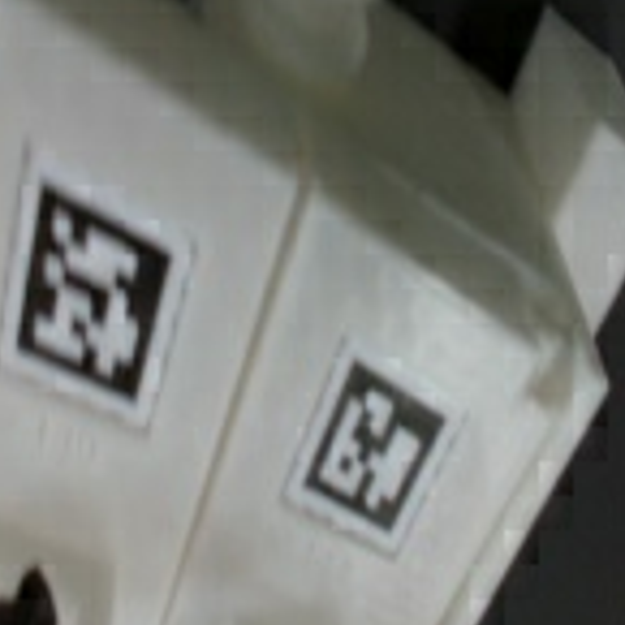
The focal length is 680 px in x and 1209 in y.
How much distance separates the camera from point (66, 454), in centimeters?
The camera is 12 cm from point (66, 454).
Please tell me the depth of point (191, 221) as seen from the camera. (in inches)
4 in, roughly.
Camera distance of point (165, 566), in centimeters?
Roughly 13 cm.
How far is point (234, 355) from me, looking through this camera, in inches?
The camera is 4 in from point (234, 355).
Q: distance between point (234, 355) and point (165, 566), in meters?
0.03 m
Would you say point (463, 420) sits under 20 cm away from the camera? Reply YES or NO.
YES.
